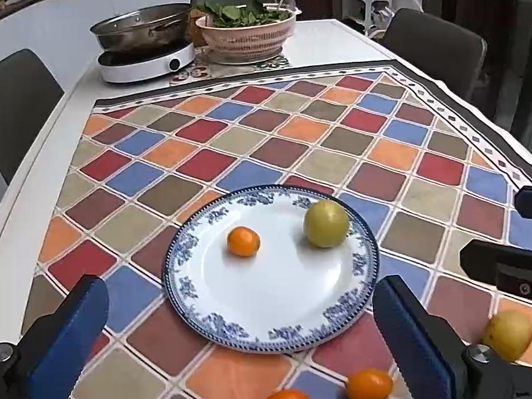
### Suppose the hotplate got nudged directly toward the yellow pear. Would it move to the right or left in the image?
Right.

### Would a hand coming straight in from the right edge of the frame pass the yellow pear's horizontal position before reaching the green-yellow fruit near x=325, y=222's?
Yes.

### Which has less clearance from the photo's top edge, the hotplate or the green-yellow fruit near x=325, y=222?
The hotplate.

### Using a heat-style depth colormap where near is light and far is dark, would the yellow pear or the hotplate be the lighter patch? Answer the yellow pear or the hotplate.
The yellow pear.

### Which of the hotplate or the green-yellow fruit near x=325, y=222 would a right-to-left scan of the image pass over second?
The hotplate.

